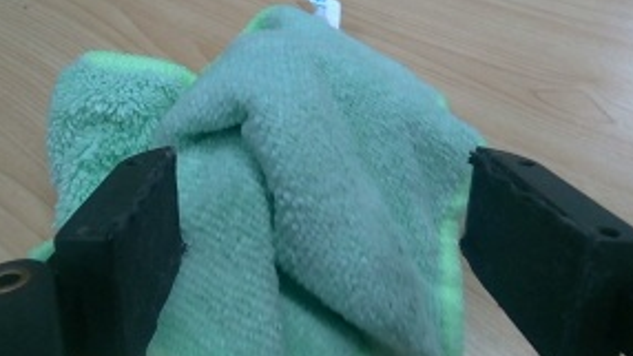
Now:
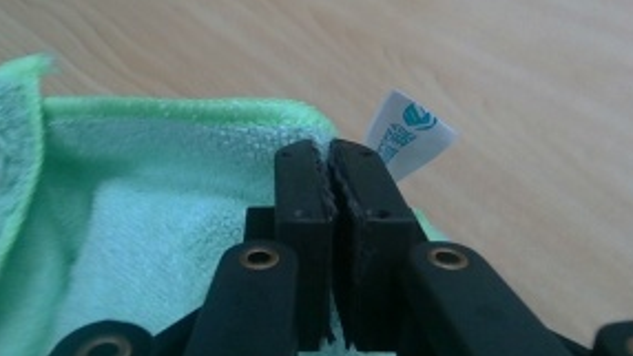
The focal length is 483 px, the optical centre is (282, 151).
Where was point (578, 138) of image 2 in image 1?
hidden
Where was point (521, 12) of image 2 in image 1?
[453, 16]
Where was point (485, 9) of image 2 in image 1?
[411, 17]
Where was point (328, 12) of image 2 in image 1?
[219, 42]
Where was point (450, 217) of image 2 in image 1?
hidden
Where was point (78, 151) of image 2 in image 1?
moved
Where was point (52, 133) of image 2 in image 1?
moved
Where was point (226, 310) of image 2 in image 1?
on the gripper
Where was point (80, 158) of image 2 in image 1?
moved
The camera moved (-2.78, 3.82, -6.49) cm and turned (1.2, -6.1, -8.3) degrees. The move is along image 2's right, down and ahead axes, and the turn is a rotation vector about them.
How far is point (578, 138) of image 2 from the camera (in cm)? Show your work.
Same point in image 1: hidden, so can't triangulate
Depth ≈ 22.8 cm
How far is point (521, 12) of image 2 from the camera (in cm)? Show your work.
Same point in image 1: (453, 16)
Lens distortion: small
Corrected for the turn = (453, 16) rotated by (-1.2, 6.1, 8.3) degrees = (530, 52)
Disparity in y = 52 - 12 = 40 px
Pixels from centre = 52 - 151 = -99 px
Depth = (focal length × move down - pixels from centre × move ahead) / disparity = (483 × 3.82 - (-99) × (-6.49)) / 40 = (1845.06 - 642.51) / 40 = 1202.55 / 40 = 30.1 cm
